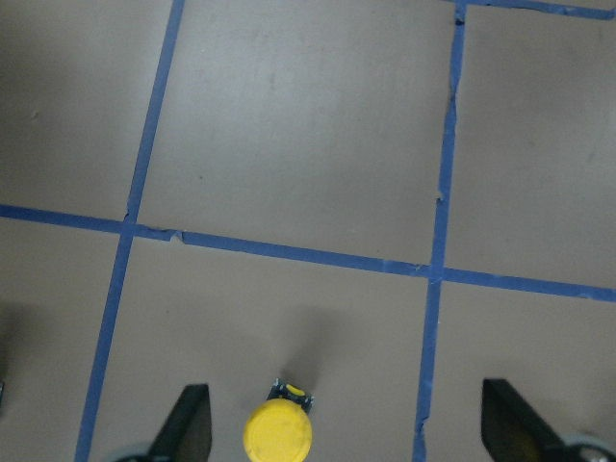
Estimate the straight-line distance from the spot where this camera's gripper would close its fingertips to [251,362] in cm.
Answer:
18.5

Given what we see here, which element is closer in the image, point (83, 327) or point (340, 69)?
point (83, 327)

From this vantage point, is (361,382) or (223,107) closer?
(361,382)

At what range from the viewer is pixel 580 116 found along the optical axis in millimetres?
364

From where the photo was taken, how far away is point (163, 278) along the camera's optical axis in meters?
0.342

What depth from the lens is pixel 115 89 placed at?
0.371 m

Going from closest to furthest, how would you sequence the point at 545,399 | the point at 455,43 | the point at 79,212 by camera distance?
the point at 545,399, the point at 79,212, the point at 455,43

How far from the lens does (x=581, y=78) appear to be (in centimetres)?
37.0

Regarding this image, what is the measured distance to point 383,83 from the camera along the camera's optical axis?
37.0cm

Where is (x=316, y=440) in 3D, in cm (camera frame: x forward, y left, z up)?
(32.1, -0.2, -15.3)

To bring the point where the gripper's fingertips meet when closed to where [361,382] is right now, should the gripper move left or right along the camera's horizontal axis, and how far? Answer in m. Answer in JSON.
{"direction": "right", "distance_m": 0.024}

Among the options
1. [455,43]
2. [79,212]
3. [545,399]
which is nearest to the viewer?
[545,399]

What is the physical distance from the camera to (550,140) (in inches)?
14.19

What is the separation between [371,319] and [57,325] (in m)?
0.237

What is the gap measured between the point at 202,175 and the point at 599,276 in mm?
319

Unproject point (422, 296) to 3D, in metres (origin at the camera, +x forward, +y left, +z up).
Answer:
(0.339, -0.083, -0.052)

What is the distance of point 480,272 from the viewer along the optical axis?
0.342m

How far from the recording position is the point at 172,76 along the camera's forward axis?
37.3 centimetres

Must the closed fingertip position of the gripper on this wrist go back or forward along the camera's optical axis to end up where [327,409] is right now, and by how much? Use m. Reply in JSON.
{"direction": "forward", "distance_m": 0.165}

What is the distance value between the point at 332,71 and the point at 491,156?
0.147 meters

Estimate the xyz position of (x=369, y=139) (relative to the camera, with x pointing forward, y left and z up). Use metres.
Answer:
(0.362, -0.045, 0.072)

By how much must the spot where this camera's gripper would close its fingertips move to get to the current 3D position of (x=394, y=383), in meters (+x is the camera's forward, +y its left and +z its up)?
(0.168, -0.048, -0.054)

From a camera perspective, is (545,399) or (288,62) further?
(288,62)

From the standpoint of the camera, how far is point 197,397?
135mm

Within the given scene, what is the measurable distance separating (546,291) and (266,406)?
0.747ft

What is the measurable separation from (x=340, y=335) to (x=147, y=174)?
19.8 centimetres

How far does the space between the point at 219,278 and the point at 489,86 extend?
0.270 metres
